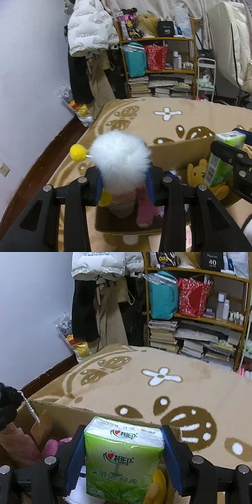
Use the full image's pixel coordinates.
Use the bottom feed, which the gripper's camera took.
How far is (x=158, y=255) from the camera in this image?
0.803 m

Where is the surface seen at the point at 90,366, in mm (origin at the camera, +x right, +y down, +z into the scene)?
(-119, -39, 543)

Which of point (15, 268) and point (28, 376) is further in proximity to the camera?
point (28, 376)

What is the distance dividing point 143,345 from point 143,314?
0.241m

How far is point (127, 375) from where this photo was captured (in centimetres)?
45.2

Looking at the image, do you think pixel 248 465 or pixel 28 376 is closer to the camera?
pixel 248 465

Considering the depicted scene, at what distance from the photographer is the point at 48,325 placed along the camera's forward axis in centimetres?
108.0

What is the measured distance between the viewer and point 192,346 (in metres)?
1.066

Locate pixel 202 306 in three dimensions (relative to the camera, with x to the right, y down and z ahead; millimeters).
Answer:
(493, -469, 896)

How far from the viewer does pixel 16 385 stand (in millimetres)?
1003

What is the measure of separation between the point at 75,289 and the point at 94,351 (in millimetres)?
496

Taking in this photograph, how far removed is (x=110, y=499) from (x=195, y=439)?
22.2 cm

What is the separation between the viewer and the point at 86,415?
0.213 m

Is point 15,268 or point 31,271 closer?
point 15,268

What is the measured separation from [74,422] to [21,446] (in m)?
0.089

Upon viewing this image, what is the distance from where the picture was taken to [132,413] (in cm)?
34.1

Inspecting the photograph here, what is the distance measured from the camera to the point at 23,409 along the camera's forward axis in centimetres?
22.6
